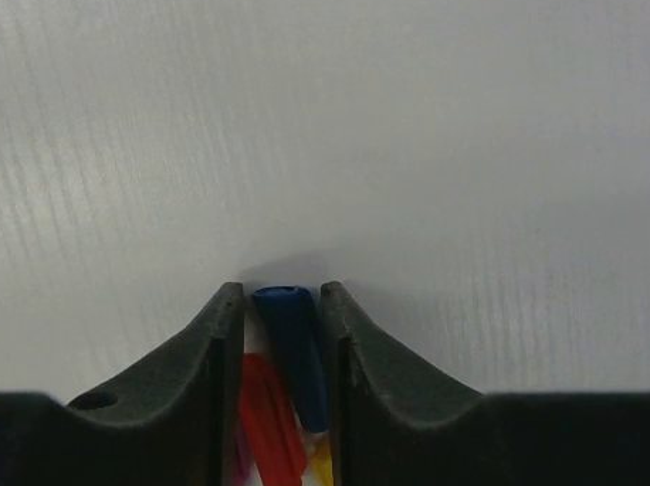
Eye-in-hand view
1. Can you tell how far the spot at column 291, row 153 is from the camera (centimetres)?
13.9
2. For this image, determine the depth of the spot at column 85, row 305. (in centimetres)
14.5
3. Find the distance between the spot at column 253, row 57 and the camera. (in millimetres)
133
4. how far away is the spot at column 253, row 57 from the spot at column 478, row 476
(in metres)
0.115
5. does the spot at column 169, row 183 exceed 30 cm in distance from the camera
No.
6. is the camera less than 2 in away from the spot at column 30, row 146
No.
